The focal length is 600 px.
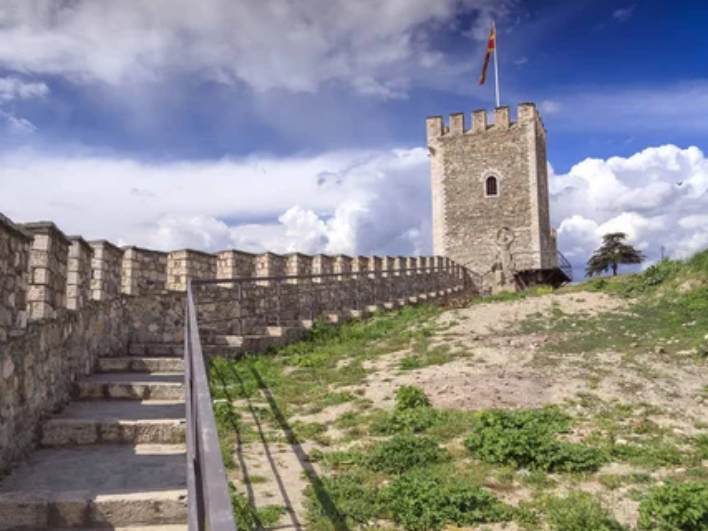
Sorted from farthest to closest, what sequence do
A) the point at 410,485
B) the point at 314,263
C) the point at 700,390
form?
the point at 314,263, the point at 700,390, the point at 410,485

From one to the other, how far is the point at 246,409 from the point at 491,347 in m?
4.34

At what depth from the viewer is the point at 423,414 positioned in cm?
665

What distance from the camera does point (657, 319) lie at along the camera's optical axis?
11.0 m

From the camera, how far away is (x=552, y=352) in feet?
30.4

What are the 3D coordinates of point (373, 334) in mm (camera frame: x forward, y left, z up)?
(12453, -394, -1422)

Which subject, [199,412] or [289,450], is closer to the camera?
[199,412]

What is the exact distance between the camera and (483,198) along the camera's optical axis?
33947 millimetres

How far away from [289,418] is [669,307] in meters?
8.46

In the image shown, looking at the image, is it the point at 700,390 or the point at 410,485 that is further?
the point at 700,390

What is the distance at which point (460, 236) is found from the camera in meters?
34.4

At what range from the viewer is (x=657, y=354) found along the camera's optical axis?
28.7 ft

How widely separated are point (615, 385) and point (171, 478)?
5.30 metres

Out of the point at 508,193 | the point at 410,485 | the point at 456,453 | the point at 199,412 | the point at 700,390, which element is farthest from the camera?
the point at 508,193

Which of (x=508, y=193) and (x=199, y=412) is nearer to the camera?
(x=199, y=412)

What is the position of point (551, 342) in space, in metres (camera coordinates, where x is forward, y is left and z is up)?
(9.92, -3.16, -1.24)

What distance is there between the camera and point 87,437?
219 inches

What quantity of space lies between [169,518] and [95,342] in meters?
4.76

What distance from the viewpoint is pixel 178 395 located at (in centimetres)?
685

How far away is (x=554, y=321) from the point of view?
11694 millimetres

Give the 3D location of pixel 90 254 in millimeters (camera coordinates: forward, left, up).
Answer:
(7839, 3578, 144)

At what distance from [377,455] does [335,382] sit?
3112 millimetres

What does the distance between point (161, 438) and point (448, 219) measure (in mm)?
30276
